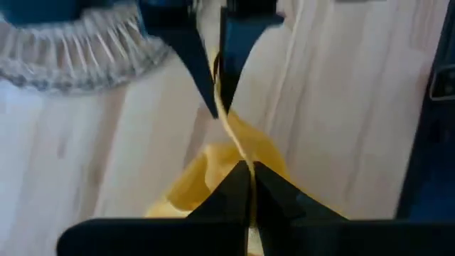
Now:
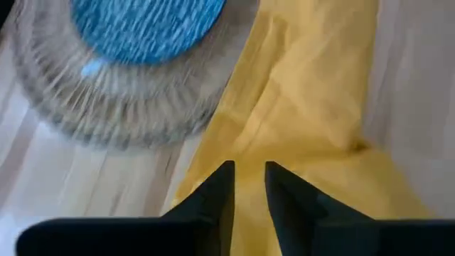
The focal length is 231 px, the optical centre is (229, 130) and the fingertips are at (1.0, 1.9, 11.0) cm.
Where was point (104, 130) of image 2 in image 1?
[38, 78]
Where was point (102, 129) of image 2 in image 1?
[36, 76]
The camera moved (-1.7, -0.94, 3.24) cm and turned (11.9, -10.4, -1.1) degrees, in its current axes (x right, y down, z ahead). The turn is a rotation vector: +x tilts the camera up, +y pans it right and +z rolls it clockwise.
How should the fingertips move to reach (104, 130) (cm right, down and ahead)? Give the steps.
Same point in image 1: (38, 78)
Lens distortion: small
Corrected for the turn = (38, 78) rotated by (-11.9, 10.4, 1.1) degrees = (104, 127)
Shift in y = 127 - 130 = -3 px, too small to triangulate
Estimated depth ~ 28.2 cm
Right of the camera ~ -15.5 cm
Down from the camera ~ 0.0 cm
Offset = (right, down, depth) - fingertips = (-15.5, 0.0, 28.2) - (1.0, 1.9, 11.0) = (-16.5, -1.9, 17.2) cm
Would closing now pinch that exact spot? no
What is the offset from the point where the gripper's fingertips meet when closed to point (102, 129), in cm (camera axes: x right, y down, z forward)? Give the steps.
Same point in image 1: (36, 76)
Lens distortion: small
Corrected for the turn = (36, 76) rotated by (-11.9, 10.4, 1.1) degrees = (103, 126)
Shift in y = 126 - 129 = -3 px, too small to triangulate
Estimated depth ~ 28.4 cm
Right of the camera = (x - centre x) * depth / focal length = (102 - 229) * 28.4 / 231 = -15.6 cm
Down from the camera = (y - centre y) * depth / focal length = (129 - 130) * 28.4 / 231 = -0.1 cm
Offset = (right, down, depth) - fingertips = (-15.6, -0.1, 28.4) - (1.0, 1.9, 11.0) = (-16.6, -2.0, 17.4) cm
Would closing now pinch that exact spot? no
